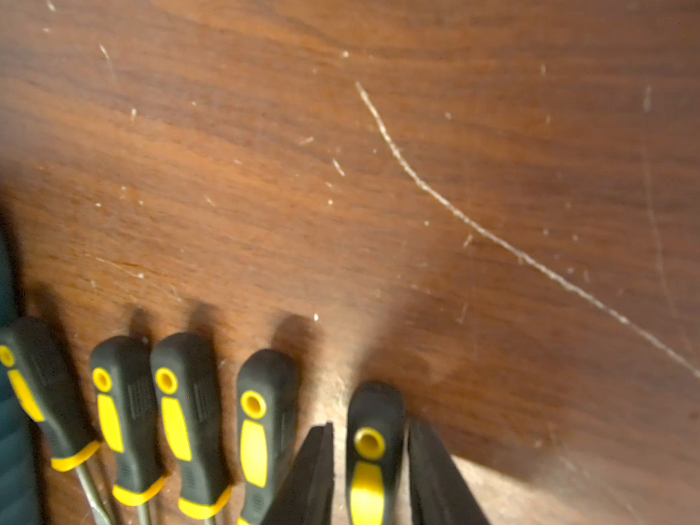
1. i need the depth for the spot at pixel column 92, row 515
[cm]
16.3
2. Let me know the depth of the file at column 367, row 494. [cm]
9.5
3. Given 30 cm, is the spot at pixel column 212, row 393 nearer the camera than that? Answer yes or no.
Yes.
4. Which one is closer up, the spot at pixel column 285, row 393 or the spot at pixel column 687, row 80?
spot at pixel column 687, row 80
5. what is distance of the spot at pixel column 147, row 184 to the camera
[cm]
12.1
